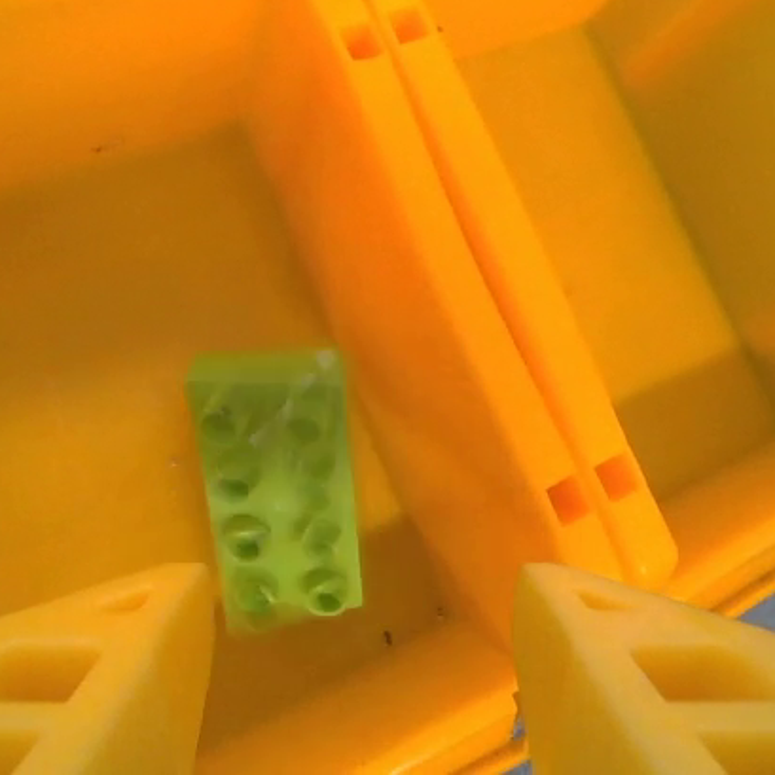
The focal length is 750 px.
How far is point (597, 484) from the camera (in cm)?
12.5
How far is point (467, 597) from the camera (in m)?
0.171
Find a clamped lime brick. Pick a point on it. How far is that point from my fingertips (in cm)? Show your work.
Where the fingertips would meet: pixel (362, 597), depth ≈ 9.4 cm
Clamped lime brick: pixel (268, 410), depth ≈ 16.2 cm
Ahead = object depth − fingertip depth = 16.2 − 9.4 = 6.8 cm
Right of the fingertips ≈ -2.0 cm
Down from the fingertips ≈ -1.6 cm
Total distance = √(ahead² + right² + down²) = √(6.8² + (-2.0)² + (-1.6)²) = 7.3 cm
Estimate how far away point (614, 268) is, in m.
0.225
